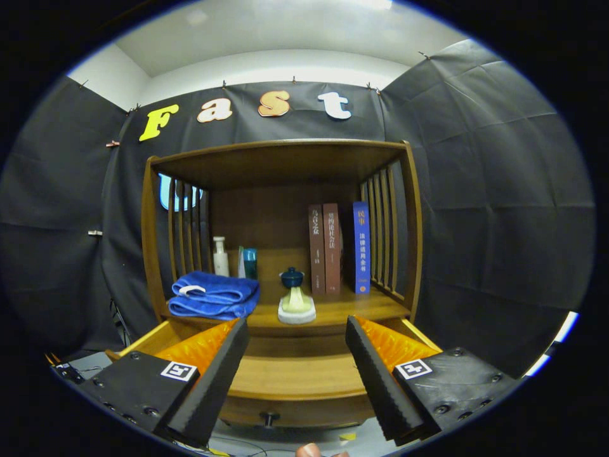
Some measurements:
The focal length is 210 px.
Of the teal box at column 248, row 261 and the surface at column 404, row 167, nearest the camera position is the surface at column 404, row 167.
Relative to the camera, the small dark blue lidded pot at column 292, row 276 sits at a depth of 22 inches.
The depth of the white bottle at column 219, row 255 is 22 inches.
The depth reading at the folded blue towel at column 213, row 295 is 15 inches.
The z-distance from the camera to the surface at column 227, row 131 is 40 inches.
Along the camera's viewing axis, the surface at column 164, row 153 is 38 inches out.
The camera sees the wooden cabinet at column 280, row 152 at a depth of 15 inches.
